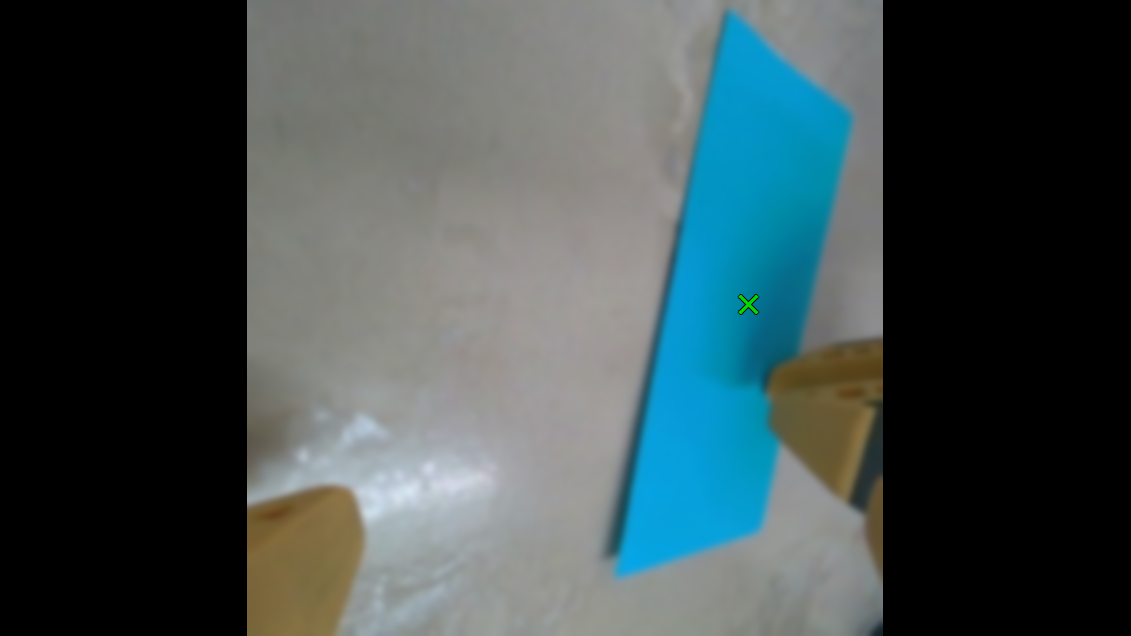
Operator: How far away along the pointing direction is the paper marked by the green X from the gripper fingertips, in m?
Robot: Around 0.123 meters to go.
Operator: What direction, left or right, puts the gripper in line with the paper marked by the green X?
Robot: That's right.
